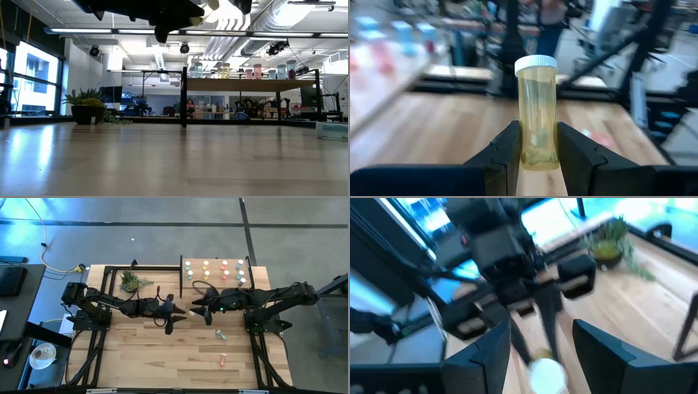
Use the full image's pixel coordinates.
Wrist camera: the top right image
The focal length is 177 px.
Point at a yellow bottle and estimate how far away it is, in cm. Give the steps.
Pixel: (538, 111)
Opposite edges: (536, 55), (538, 170)
Span in the image = √((538 − 536)² + (170 − 55)²) = 115 px
Actual span ≈ 6.5 cm
Distance = focal length × actual span / span in the image = 177 × 6.5 / 115 = 10.0 cm
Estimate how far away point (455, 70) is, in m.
0.629
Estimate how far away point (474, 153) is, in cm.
35.2
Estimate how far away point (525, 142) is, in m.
0.099
